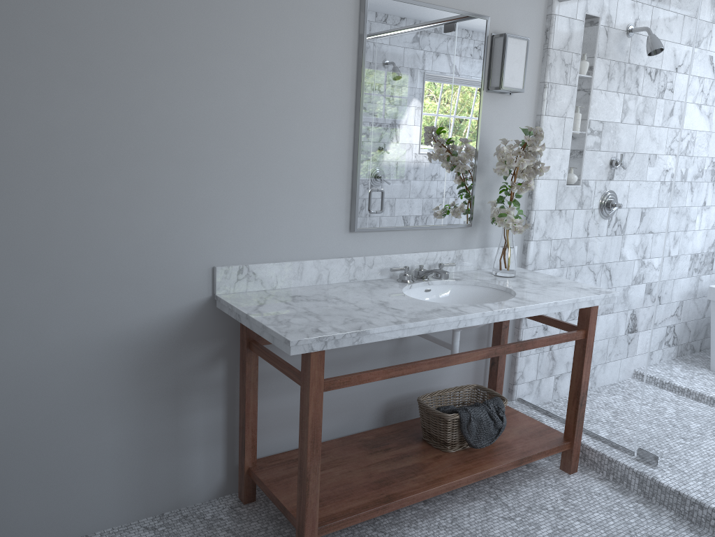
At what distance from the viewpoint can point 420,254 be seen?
291cm

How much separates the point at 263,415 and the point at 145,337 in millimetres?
633

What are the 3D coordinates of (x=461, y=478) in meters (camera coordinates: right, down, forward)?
(0.42, 0.85, 2.51)

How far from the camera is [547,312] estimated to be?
8.32 feet

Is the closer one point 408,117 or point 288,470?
point 288,470

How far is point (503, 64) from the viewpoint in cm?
288

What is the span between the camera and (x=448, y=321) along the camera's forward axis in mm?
2230

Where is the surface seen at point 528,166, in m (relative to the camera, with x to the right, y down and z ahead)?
(0.78, -0.46, 2.81)

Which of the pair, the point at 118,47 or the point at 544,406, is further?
the point at 544,406

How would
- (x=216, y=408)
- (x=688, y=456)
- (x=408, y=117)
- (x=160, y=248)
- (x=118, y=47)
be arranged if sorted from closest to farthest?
(x=118, y=47)
(x=160, y=248)
(x=216, y=408)
(x=408, y=117)
(x=688, y=456)

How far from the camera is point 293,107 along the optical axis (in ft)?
7.97

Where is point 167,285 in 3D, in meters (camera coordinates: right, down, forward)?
(-0.70, 0.06, 2.29)

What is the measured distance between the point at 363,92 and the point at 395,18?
1.12 ft

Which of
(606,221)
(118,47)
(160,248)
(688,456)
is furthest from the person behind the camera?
(606,221)

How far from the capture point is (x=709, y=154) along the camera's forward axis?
19.2 ft

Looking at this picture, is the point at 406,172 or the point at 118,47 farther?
the point at 406,172

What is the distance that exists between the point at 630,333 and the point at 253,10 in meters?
4.53

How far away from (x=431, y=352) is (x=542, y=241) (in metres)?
3.12

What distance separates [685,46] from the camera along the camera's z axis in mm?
6112

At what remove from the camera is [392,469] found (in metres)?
2.55

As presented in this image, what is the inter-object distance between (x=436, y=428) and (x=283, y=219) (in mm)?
1130

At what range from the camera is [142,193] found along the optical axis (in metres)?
2.18

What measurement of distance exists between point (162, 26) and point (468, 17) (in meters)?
1.39
